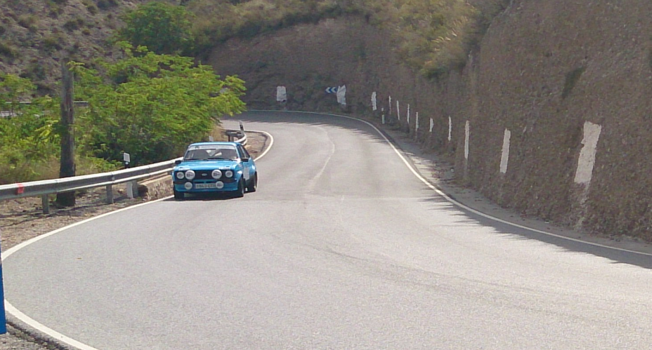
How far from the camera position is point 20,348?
21.2ft

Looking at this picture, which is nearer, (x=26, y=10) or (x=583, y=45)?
(x=583, y=45)

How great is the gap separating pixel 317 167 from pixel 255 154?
9192mm

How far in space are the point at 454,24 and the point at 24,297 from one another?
3973 cm

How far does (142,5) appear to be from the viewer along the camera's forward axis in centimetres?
7856

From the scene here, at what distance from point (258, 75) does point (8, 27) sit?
81.4ft

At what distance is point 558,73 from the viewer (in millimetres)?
19219

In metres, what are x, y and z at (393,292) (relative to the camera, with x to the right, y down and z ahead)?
(0.74, 1.30, 8.37)

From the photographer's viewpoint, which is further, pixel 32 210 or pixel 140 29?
pixel 140 29

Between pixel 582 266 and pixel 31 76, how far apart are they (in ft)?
213

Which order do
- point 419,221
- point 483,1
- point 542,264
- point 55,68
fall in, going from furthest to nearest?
point 55,68 > point 483,1 > point 419,221 > point 542,264

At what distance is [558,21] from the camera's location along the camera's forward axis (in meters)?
20.2

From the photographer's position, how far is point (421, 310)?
24.6ft

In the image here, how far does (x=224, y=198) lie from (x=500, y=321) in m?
15.6

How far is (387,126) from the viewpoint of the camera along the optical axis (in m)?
58.3

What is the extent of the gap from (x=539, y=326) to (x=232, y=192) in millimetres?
15993

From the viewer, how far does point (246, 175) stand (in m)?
22.7

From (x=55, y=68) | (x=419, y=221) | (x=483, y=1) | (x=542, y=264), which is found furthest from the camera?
(x=55, y=68)

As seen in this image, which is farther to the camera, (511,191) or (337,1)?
(337,1)

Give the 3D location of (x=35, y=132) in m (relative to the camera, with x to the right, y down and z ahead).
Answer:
(-10.35, -1.53, 26.98)

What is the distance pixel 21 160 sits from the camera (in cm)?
2353

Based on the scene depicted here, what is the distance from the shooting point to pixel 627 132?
14.8 meters

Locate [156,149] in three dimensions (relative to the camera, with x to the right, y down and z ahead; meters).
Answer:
(-7.09, -1.06, 31.66)
